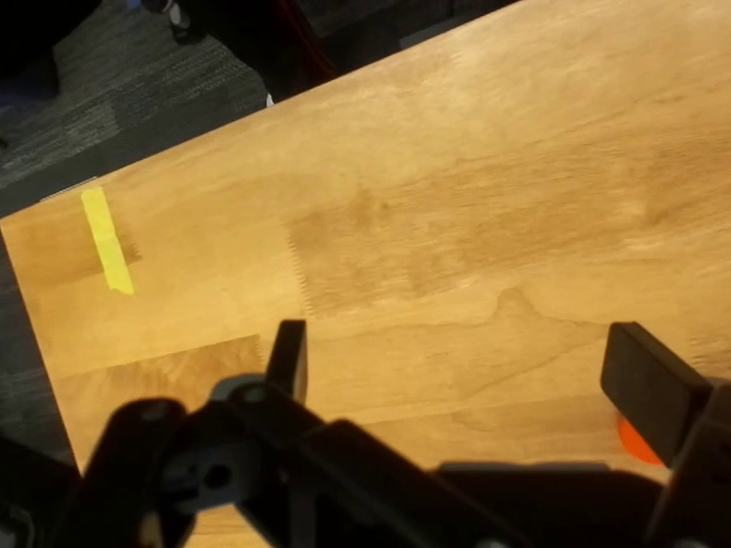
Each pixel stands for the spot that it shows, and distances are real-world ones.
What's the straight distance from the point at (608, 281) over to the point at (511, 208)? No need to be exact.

7 cm

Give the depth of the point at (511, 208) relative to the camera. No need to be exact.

32 cm

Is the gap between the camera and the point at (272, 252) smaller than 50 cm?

yes

